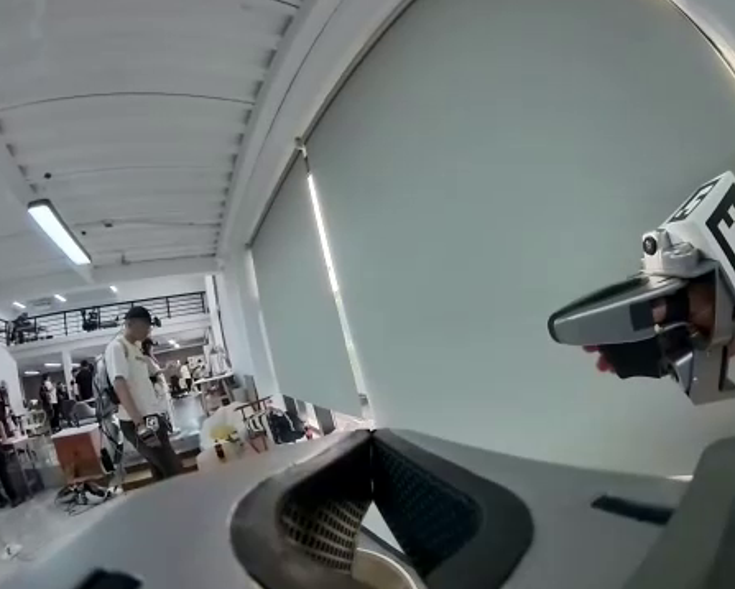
The range from the camera to the spot at (541, 259) is 0.62m.
From where the picture was taken, the spot at (405, 417) is about 1.12m away.
The segment joining the spot at (405, 417) and the spot at (208, 232) has a length of 3.21m.
The distance from the camera to the spot at (208, 232) is 2.89m.
The camera depth at the spot at (300, 247) is 1.78m.
The distance from the camera to the spot at (222, 397) exceeds that to the spot at (280, 96) by 2.20m.
